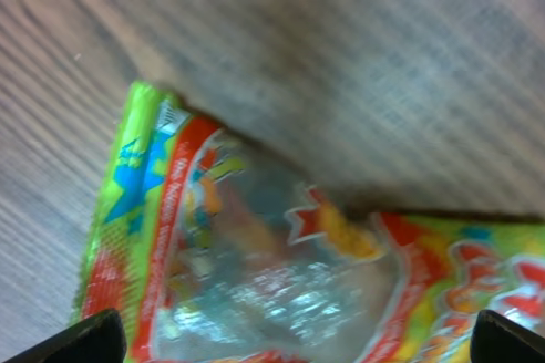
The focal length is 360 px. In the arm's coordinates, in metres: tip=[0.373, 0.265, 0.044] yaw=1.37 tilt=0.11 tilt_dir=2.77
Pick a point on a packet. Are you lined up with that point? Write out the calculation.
Packet: at (283, 300)
Going straight down, the gripper lands at: (294, 266)
Gap right in the picture ~ -0.003 m
Gap up in the picture ~ -0.013 m
Picture right, in the arm's axes = (cos(yaw), sin(yaw)) = (cos(1.37), sin(1.37)) = (0.199, 0.980)
Picture up, in the arm's axes = (-sin(yaw), cos(yaw)) = (-0.980, 0.199)
Move = gap right * picture right + gap up * picture up = -0.003 * (0.199, 0.980) + (-0.013) * (-0.980, 0.199) = (0.012, -0.006) m
New position = tip + move = (0.373, 0.265) + (0.012, -0.006) = (0.385, 0.259) m
Length of the move = sqrt(0.012**2 + (-0.006)**2) = 0.013 m
Lined up (within 0.02 m)? 0.013 < 0.02, so yes
